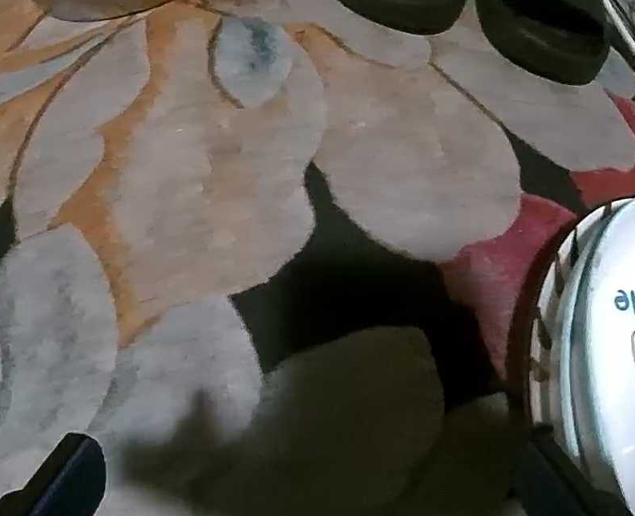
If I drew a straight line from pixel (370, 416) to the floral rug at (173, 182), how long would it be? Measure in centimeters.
Estimated: 13.2 centimeters.
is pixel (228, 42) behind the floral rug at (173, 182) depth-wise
Yes.
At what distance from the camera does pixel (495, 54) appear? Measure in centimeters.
Roughly 27.8 centimeters.
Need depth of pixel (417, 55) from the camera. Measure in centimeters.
It's about 26.6 centimeters away.
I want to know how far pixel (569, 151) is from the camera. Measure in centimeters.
That's 25.5 centimeters.
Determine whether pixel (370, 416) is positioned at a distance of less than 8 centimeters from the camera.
No.
